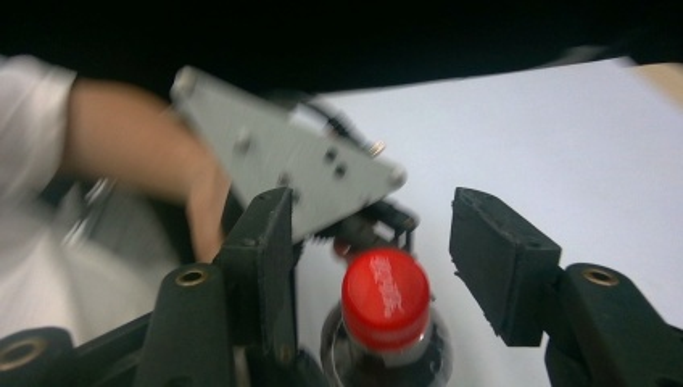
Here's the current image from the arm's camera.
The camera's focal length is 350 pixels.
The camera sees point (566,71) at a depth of 19.7 in.
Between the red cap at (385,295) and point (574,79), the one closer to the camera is the red cap at (385,295).
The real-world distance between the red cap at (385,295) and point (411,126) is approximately 14.6 in.
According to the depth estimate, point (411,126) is 18.1 in from the camera.
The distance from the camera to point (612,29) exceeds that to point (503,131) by 27.5 in.
